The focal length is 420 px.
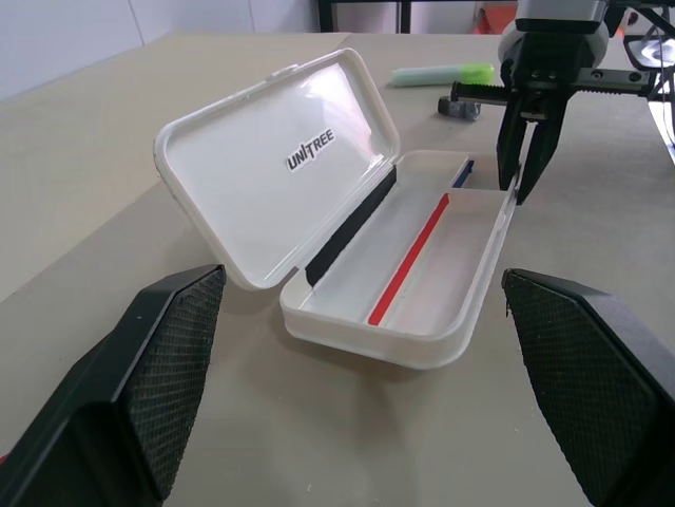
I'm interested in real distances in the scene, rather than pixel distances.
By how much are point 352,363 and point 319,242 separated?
6.9 cm

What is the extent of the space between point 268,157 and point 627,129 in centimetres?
33.4

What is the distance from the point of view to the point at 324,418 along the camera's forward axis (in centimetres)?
18.0

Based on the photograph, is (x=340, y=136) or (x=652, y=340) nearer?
(x=652, y=340)

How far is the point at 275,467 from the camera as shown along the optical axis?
0.165 m

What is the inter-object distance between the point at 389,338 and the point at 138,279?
173mm

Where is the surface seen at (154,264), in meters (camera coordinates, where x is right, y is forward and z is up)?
(-0.118, 0.273, -0.005)

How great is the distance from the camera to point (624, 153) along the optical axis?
12.99 inches

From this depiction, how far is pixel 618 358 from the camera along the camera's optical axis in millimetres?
63

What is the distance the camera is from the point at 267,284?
19.1cm

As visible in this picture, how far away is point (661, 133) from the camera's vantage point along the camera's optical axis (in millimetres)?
356

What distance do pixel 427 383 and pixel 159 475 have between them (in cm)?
14.0

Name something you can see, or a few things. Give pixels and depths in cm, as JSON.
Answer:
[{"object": "green marker", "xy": [444, 75], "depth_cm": 46.0}]

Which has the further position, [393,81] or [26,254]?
[393,81]

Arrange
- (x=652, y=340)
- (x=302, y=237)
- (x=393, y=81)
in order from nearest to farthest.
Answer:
(x=652, y=340), (x=302, y=237), (x=393, y=81)

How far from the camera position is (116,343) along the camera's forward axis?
0.063 metres

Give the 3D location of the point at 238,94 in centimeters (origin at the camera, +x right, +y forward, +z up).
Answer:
(-4.6, 19.7, 7.7)

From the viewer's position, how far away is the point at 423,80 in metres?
0.471
